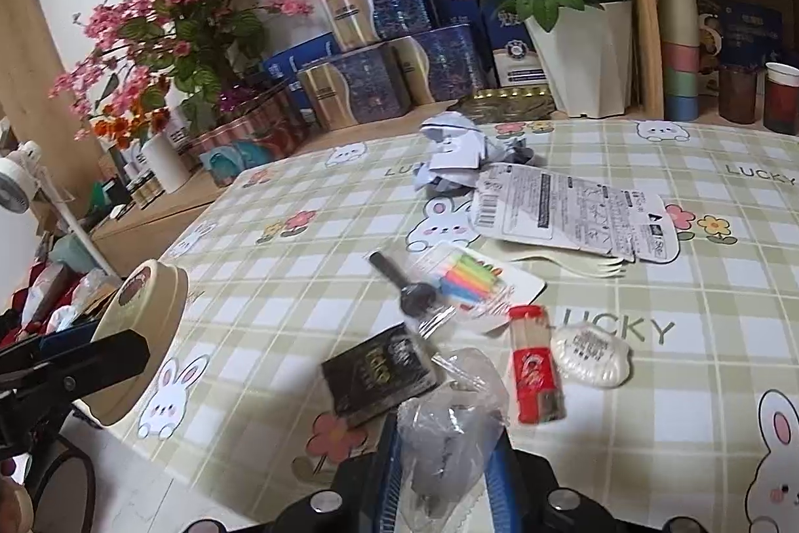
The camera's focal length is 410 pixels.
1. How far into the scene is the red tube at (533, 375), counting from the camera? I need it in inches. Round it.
9 in
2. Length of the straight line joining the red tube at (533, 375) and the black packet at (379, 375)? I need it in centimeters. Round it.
9 cm
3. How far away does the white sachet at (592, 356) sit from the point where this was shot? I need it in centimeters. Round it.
22 cm
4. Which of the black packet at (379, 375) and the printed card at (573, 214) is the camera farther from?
the printed card
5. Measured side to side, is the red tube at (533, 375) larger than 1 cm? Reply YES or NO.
YES
